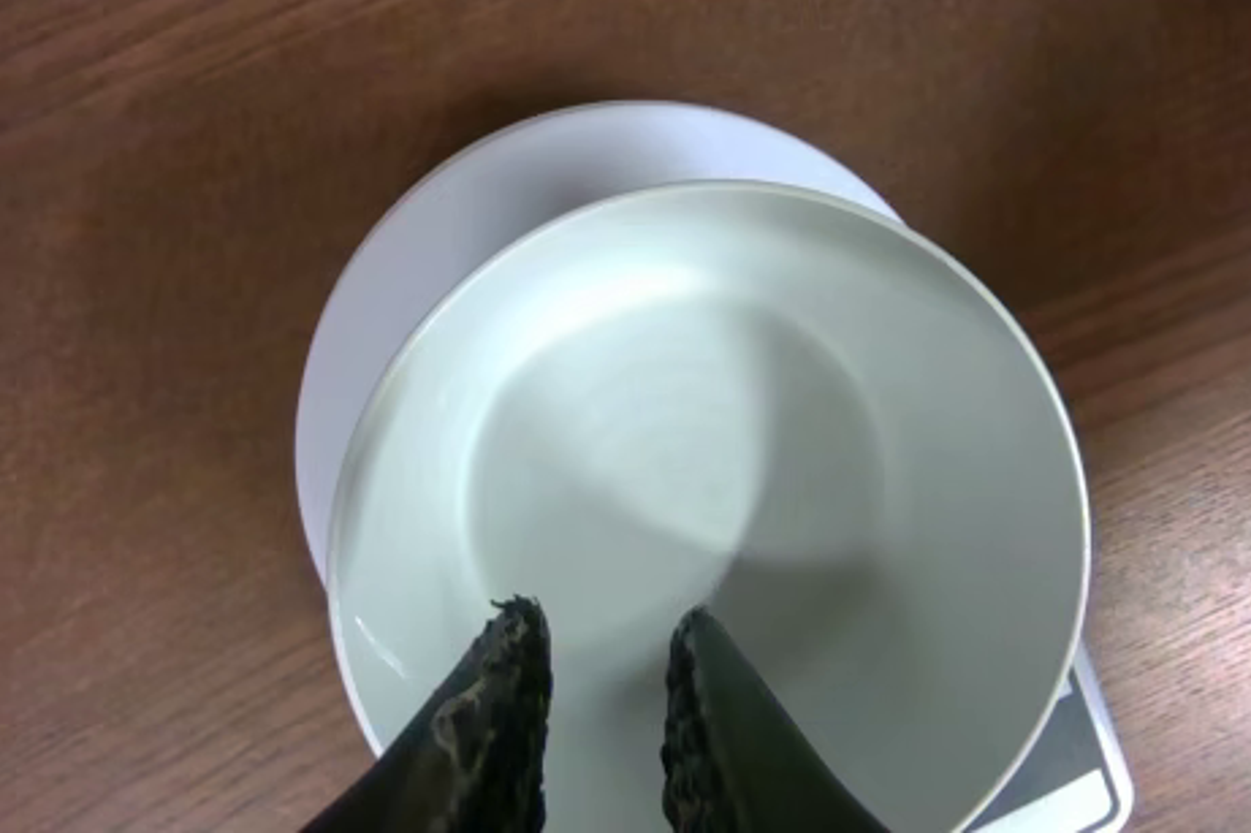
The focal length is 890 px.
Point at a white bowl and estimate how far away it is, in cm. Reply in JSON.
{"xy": [717, 411], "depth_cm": 18.2}
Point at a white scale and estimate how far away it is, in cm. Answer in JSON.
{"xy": [590, 153], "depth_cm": 17.8}
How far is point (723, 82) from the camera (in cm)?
21.8
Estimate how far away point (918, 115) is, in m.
0.22
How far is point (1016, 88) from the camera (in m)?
0.22
